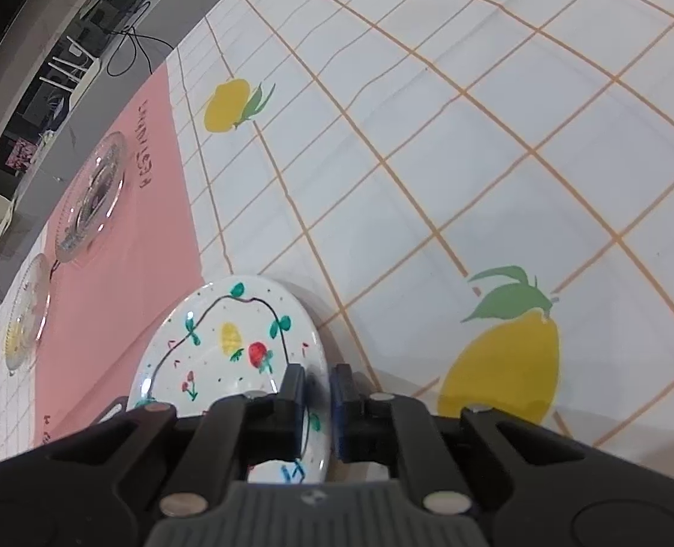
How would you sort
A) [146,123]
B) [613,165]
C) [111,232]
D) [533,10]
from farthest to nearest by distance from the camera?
[146,123] → [111,232] → [533,10] → [613,165]

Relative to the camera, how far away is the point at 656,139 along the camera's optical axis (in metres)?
0.12

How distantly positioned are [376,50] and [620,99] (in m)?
0.14

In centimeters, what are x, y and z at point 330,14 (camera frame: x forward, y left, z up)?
(27.8, 0.3, 18.1)

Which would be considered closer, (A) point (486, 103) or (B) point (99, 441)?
(B) point (99, 441)

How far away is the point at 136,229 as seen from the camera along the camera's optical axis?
339mm

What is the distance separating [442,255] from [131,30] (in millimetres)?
1455

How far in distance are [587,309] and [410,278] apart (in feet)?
0.23

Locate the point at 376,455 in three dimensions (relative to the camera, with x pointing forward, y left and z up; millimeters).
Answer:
(95, -9, -41)

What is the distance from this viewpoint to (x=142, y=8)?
122.9 cm

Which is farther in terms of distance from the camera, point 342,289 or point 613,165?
point 342,289

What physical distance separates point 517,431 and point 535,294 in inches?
2.81

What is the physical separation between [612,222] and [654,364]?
0.05 metres

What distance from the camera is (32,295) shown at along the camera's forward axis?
488 mm

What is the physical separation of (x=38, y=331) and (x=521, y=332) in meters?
0.50

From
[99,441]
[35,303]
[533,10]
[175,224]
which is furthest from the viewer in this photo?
[35,303]

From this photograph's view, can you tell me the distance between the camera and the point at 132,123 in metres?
0.45

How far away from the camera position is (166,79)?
43.4 cm

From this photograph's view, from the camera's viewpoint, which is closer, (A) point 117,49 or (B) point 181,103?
(B) point 181,103

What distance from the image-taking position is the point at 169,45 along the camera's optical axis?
4.141 ft

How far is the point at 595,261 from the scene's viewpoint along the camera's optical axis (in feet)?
0.42

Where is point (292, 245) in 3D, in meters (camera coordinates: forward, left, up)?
(0.219, 0.022, 0.014)

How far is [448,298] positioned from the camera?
15.9 centimetres
